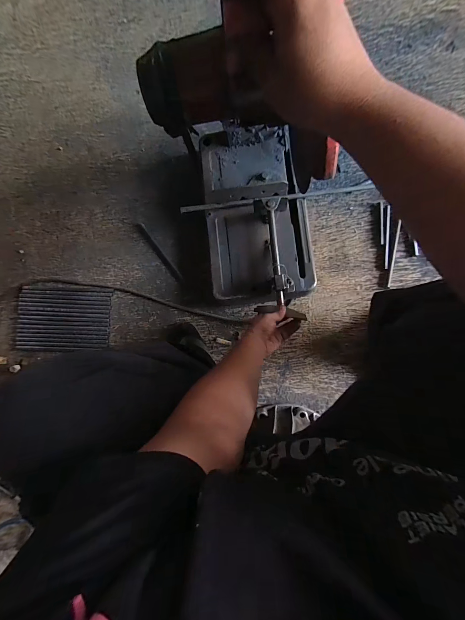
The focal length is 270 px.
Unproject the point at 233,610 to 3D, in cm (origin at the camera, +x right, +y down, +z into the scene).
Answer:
(0.1, 13.6, 12.1)

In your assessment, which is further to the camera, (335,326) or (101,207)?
(101,207)

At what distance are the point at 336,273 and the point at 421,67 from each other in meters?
0.59

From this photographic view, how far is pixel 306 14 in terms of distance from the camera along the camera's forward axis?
0.582 ft

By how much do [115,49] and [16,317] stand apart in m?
0.86

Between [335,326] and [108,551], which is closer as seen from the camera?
[108,551]

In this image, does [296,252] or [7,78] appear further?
[7,78]

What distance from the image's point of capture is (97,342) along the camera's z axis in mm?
748

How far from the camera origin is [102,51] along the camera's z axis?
0.82 meters

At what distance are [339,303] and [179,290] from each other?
425 mm

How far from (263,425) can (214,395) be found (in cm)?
31.3

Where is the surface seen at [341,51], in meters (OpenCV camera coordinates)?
(0.076, -0.179, 0.187)

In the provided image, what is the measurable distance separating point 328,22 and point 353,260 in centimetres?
57.9

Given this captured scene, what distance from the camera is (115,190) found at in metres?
0.78

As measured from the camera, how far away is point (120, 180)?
78.4 centimetres

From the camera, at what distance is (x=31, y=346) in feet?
2.49

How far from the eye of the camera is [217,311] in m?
0.73

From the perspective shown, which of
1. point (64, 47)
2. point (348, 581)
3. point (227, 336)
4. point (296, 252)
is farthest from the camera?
point (64, 47)

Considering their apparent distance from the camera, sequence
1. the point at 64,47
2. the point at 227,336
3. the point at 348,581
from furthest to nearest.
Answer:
the point at 64,47 → the point at 227,336 → the point at 348,581

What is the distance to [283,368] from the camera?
2.285 ft

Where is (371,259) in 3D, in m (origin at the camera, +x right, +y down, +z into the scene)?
(0.357, -0.130, 0.692)

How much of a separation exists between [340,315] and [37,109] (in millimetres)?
1080

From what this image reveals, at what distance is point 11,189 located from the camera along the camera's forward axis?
2.621 ft
